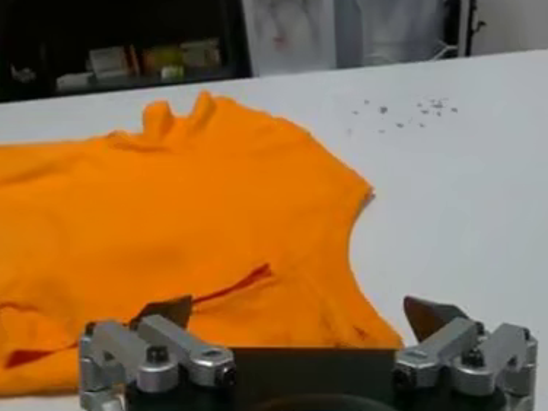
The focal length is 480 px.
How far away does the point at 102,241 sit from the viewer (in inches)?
13.65

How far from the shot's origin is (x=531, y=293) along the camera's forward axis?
0.853 ft

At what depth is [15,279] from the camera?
321 millimetres

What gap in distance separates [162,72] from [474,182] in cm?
163.5

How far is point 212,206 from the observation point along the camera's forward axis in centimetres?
36.8

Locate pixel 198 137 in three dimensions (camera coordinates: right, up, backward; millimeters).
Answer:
(-76, 68, -479)

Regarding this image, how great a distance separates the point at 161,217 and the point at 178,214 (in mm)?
13

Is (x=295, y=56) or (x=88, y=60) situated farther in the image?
(x=88, y=60)

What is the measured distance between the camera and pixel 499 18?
6.193 ft

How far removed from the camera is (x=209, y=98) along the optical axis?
533mm

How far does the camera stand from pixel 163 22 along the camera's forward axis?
6.133ft

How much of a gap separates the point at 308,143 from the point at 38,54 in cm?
123.3

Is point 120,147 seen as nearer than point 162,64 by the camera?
Yes

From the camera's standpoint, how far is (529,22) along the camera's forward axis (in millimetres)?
1890

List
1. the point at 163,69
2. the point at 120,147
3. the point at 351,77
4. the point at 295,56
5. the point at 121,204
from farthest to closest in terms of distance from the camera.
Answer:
the point at 163,69 → the point at 295,56 → the point at 351,77 → the point at 120,147 → the point at 121,204

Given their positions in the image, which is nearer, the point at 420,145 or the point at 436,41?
the point at 420,145

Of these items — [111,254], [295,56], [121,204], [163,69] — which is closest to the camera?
[111,254]

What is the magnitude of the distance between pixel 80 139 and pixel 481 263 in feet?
1.338

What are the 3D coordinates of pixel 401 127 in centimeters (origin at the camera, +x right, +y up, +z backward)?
(12.1, 7.4, -45.0)

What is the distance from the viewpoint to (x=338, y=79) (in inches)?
23.10

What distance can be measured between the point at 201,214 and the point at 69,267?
0.322 feet

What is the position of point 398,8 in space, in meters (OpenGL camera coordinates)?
(0.497, 0.788, -1.872)

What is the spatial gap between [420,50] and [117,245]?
6.188 feet
